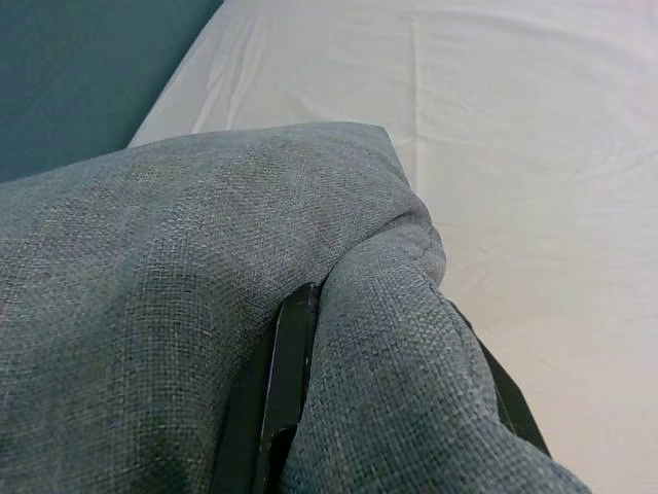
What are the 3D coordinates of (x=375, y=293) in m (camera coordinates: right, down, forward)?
(0.008, 0.009, 0.073)

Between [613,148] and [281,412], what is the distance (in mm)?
445

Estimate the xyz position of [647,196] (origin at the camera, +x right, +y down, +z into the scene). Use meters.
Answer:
(0.271, -0.040, 0.353)

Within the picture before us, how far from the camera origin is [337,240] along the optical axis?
0.112m

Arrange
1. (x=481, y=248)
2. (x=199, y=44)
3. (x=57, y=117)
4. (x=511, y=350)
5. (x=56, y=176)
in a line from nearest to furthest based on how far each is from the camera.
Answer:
1. (x=56, y=176)
2. (x=511, y=350)
3. (x=481, y=248)
4. (x=57, y=117)
5. (x=199, y=44)

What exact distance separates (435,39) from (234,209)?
562 millimetres

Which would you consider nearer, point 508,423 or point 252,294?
point 508,423

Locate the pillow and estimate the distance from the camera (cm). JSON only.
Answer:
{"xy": [186, 287], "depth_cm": 7.5}

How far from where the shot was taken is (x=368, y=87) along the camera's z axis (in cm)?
51.5

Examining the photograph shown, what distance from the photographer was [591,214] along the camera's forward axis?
1.150 ft

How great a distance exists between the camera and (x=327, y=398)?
0.209 ft

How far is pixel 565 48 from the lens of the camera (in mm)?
506

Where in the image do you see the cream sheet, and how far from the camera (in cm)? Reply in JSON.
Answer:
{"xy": [514, 153], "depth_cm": 40.7}

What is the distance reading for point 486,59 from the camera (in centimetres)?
51.5

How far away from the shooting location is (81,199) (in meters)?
0.103

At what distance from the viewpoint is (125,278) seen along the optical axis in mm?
77

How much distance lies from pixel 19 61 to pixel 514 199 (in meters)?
0.493

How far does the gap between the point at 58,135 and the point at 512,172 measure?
1.585 ft

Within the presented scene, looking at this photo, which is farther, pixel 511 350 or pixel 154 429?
pixel 511 350
